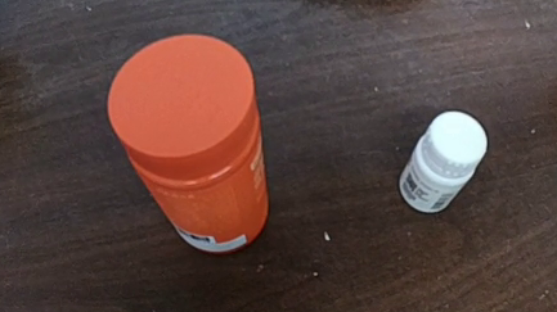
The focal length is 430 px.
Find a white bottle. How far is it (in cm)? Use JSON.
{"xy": [448, 154], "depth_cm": 19.2}
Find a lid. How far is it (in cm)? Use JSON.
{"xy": [182, 98], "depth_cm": 13.7}
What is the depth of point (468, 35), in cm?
32.1
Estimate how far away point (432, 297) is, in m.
0.213
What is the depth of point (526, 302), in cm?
21.4
